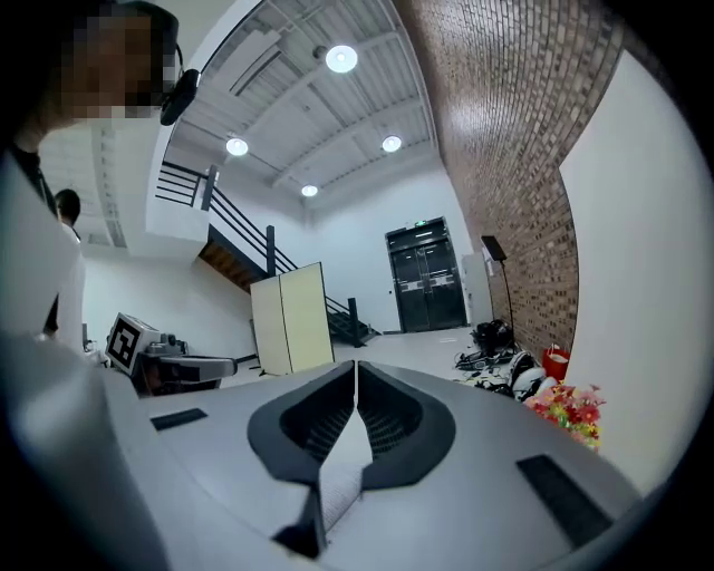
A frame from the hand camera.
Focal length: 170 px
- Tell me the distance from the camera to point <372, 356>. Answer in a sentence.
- I'd estimate 3.36 metres.
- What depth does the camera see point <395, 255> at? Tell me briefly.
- 5.30 metres.
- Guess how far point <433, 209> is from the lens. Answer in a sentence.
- Its depth is about 4.71 metres.
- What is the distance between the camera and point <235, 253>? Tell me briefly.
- About 3.02 metres from the camera.
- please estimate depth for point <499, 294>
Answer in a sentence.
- It's 2.62 metres away.
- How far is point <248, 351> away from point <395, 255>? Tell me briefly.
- roughly 5.10 metres
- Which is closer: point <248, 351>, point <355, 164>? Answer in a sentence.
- That would be point <248, 351>.
